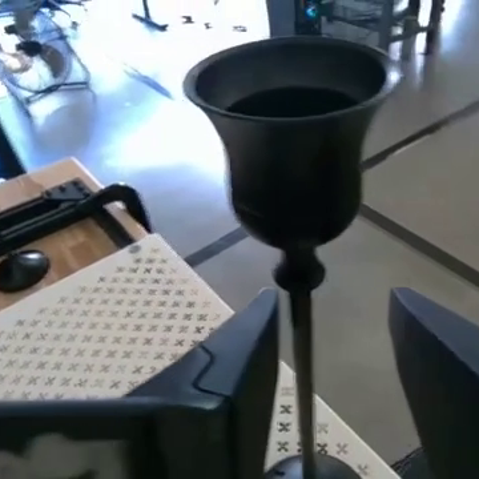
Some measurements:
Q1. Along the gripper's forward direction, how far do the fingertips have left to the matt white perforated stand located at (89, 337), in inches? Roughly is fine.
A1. Approx. 7in

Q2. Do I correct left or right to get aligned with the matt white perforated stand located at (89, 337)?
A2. Left

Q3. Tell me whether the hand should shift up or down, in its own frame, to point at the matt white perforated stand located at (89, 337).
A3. Down

